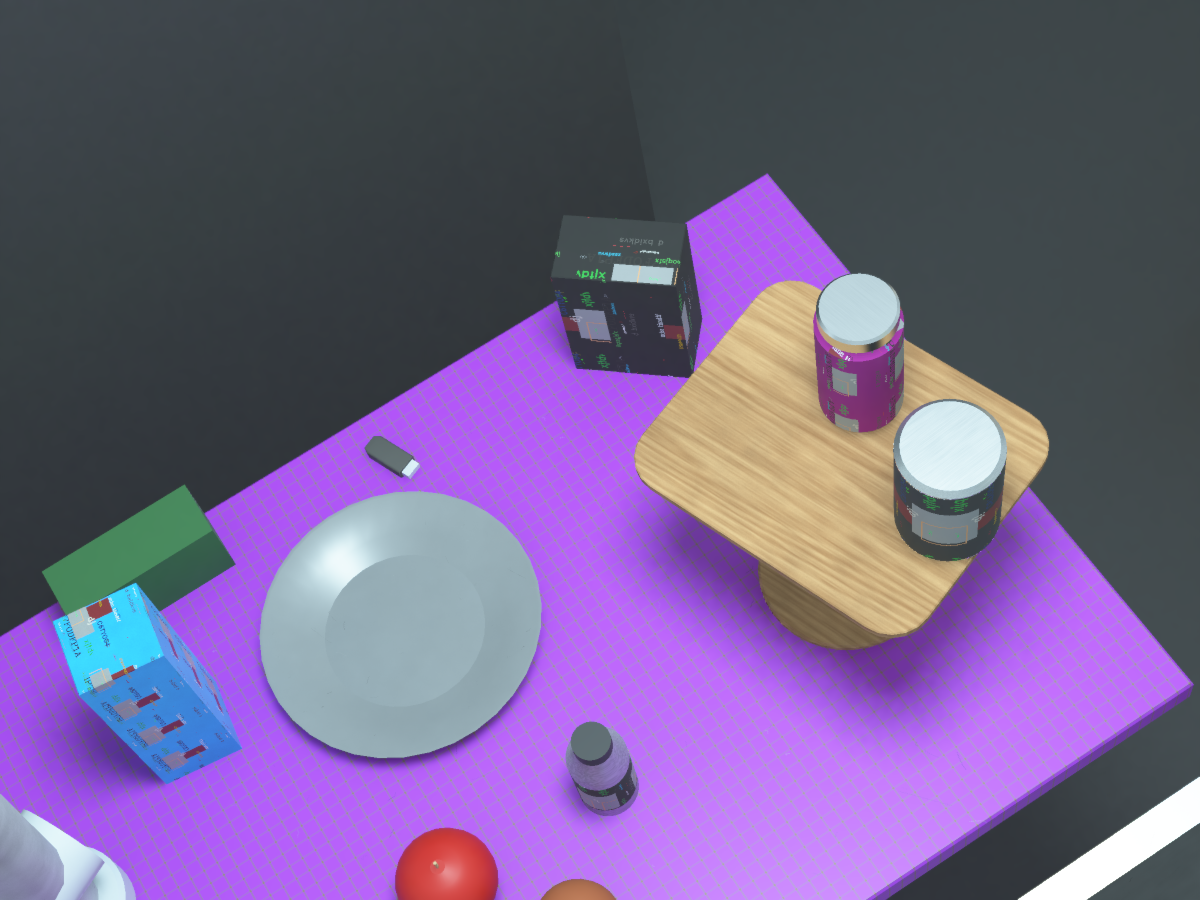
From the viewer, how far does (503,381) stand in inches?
72.83

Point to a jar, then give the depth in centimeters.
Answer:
(859,352), 143.7 centimeters

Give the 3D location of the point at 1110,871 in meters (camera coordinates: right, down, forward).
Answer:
(0.276, 0.228, 1.157)

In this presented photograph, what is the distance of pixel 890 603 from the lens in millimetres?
1481

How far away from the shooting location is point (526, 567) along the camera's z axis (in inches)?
68.62

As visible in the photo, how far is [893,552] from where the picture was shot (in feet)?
4.915

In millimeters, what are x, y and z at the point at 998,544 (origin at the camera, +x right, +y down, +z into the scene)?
(321, 76, 1724)

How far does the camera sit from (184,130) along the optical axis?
1894mm

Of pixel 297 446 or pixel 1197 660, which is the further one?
pixel 1197 660

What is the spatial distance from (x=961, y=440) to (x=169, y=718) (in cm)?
64.2

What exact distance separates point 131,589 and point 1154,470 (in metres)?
1.512

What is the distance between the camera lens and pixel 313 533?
1.781 metres

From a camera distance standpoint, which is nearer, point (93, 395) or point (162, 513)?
point (162, 513)

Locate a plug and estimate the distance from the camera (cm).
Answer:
(391, 457), 181.7 cm

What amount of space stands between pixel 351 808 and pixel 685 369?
45.9 cm

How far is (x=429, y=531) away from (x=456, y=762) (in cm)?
20.0

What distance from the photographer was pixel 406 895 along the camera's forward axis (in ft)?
5.229

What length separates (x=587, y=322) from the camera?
1.768 metres

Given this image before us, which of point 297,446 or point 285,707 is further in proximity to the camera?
point 297,446
